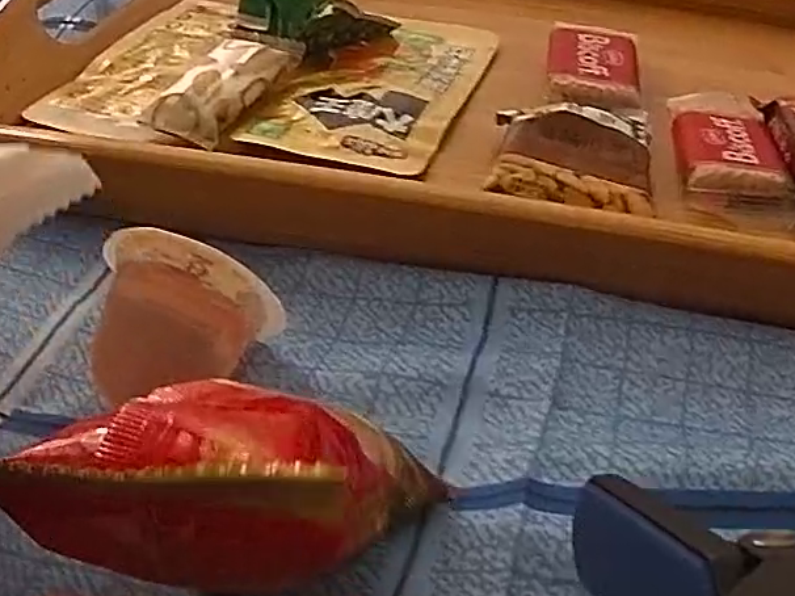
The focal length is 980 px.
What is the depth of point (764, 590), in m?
0.077
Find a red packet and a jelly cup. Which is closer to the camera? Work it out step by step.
Red packet: pixel (211, 477), depth: about 12.9 cm
Jelly cup: pixel (185, 313), depth: about 22.3 cm
Comparison: 12.9 < 22.3
Answer: red packet
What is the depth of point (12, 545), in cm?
19.2
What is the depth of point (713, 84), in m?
0.369
